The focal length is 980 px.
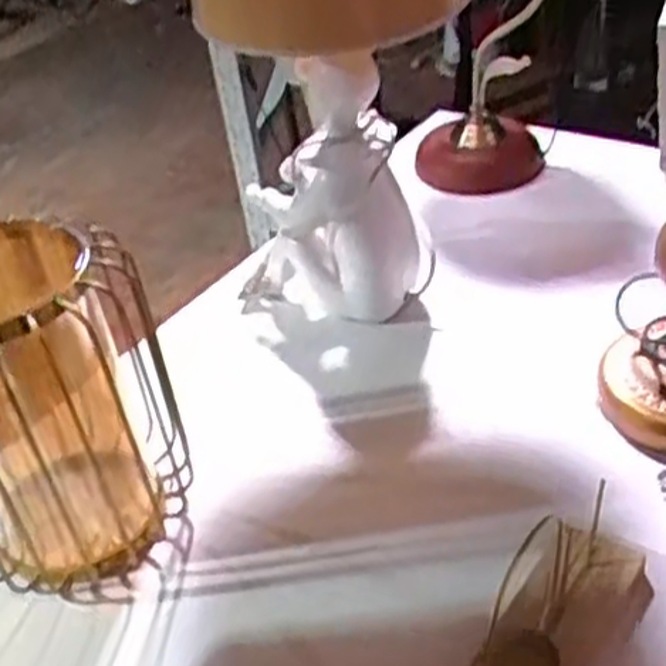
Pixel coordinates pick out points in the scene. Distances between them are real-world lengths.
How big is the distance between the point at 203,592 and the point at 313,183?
19.45 inches

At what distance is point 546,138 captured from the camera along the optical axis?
2098mm

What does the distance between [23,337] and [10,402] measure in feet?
0.20

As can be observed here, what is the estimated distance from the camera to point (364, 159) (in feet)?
3.80

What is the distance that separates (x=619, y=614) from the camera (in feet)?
2.47

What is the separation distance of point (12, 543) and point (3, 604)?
49 millimetres

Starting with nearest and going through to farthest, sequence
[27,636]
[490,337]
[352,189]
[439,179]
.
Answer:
[27,636] < [352,189] < [490,337] < [439,179]

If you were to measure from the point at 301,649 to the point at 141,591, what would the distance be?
16.3 centimetres

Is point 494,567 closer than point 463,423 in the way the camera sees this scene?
Yes

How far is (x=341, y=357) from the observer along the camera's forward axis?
116.9cm

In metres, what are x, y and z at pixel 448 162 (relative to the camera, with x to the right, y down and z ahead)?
(0.217, -0.321, 1.837)

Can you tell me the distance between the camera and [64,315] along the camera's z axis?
2.327 ft

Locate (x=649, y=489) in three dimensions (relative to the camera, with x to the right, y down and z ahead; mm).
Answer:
(292, 144, 882)

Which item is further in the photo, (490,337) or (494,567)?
(490,337)

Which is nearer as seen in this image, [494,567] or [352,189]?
[494,567]

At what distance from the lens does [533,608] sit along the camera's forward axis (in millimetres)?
691

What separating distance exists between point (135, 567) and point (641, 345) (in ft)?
1.84

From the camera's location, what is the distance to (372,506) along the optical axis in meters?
0.90

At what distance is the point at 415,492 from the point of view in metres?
0.91

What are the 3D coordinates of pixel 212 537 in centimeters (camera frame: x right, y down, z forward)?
(-10.8, 18.3, 88.2)

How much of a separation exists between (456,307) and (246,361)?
0.941 feet

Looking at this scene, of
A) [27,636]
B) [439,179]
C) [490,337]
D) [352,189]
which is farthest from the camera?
[439,179]

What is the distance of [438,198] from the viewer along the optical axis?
5.803 feet
